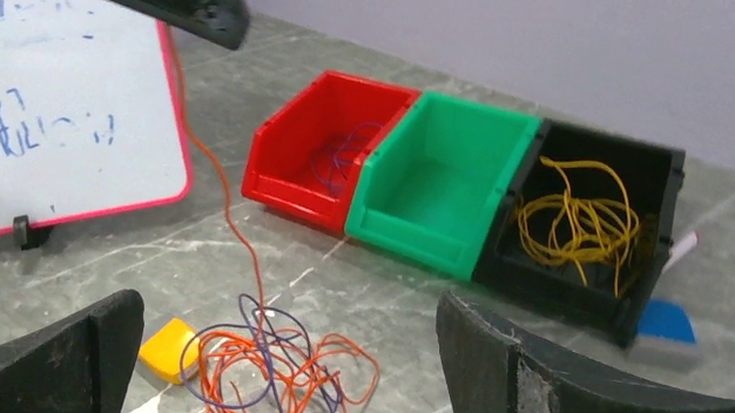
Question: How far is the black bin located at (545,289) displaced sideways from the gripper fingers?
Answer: Relative to the jaws, the side-to-side position of the black bin is 7.5 in right.

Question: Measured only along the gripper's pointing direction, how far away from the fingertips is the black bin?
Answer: Moving straight along its axis, the tool tip reaches the level of the black bin after 5.7 in.

